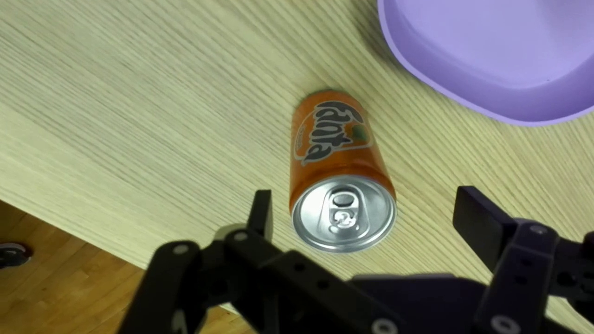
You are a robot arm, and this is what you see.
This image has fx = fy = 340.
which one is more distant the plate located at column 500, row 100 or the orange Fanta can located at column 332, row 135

The plate.

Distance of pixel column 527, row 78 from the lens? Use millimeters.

237 mm.

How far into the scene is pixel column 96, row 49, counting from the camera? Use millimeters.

227 mm.

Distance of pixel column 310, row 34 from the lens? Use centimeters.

22 cm.

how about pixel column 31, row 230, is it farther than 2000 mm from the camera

No.

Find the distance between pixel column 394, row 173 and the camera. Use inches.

11 in.

